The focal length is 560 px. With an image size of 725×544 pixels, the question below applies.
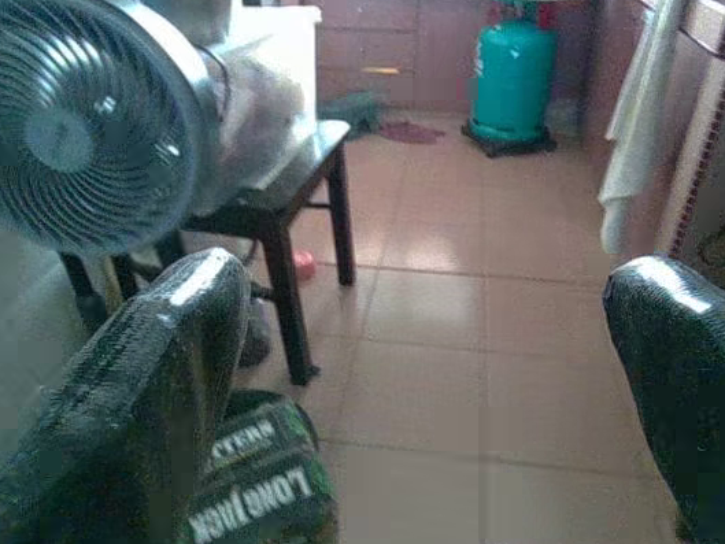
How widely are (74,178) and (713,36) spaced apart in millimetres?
974

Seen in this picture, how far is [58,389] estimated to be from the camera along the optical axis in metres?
0.064

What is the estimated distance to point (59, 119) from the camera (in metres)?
0.496

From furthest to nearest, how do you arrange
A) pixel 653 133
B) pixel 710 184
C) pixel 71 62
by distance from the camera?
pixel 653 133
pixel 710 184
pixel 71 62

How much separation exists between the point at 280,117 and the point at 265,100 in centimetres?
6.5

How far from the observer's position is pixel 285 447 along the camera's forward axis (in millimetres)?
848

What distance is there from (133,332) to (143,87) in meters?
0.481

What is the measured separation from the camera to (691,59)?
3.221ft

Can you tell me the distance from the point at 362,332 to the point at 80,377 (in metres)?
1.204

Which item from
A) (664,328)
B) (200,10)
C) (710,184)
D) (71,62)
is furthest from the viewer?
(710,184)

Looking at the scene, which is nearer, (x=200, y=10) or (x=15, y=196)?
(x=15, y=196)

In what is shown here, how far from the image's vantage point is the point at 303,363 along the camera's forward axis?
1.108m

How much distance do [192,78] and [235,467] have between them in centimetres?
56.3

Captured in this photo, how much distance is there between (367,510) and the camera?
3.051 ft

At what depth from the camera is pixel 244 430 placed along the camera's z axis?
86.7 centimetres

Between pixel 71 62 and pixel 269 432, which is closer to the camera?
pixel 71 62

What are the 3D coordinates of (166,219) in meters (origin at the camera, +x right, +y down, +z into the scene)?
(-0.186, -0.050, 0.537)

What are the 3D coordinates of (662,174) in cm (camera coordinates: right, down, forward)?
(63.1, -20.4, 112.8)

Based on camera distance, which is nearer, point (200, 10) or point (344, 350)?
point (200, 10)

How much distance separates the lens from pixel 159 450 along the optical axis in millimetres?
68

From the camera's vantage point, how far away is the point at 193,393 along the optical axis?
77 millimetres

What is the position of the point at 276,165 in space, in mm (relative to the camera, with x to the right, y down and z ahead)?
(-155, -193, 1003)

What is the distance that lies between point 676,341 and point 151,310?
7.3 cm
